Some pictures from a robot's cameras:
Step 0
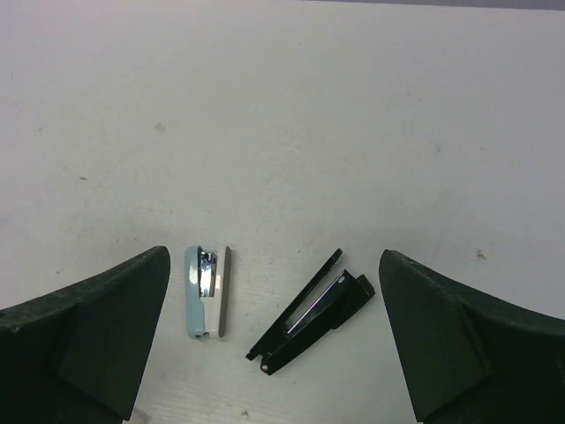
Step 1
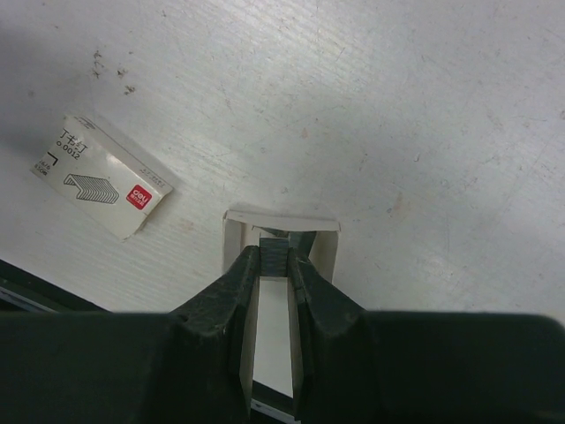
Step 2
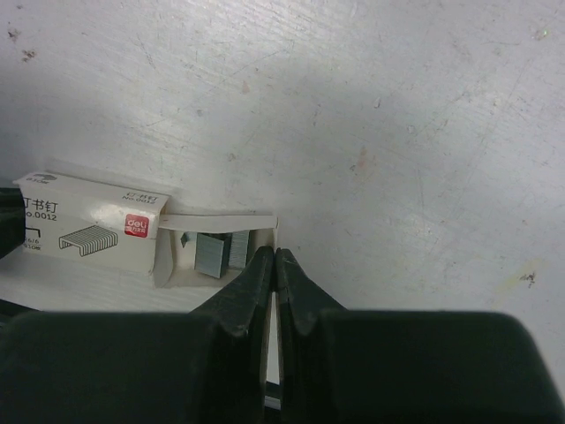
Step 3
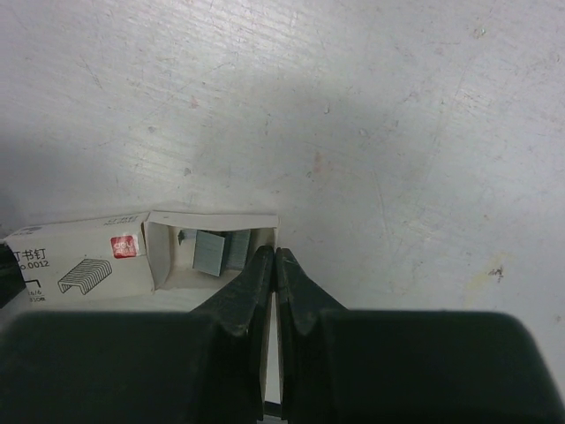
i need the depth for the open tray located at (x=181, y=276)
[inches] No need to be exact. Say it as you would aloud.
six inches
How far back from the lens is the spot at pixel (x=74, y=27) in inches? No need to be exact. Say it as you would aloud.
five inches
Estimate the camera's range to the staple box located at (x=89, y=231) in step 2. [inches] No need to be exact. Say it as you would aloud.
five inches
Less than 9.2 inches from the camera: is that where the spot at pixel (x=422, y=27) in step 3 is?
yes
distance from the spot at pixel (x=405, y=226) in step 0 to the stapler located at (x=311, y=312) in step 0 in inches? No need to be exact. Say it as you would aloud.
six inches
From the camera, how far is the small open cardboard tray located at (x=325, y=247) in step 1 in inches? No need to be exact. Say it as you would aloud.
seven inches
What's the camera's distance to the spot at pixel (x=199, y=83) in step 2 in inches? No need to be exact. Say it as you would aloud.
five inches
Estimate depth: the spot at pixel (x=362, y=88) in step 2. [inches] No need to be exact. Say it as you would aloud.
five inches
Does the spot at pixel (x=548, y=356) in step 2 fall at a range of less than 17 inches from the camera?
yes
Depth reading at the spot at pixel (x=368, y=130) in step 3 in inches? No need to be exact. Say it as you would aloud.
five inches
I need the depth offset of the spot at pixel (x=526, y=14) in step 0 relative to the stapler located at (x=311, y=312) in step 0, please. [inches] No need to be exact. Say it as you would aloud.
five inches
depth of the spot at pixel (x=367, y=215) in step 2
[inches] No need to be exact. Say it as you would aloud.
six inches
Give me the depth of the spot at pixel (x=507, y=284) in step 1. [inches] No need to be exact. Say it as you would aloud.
seven inches
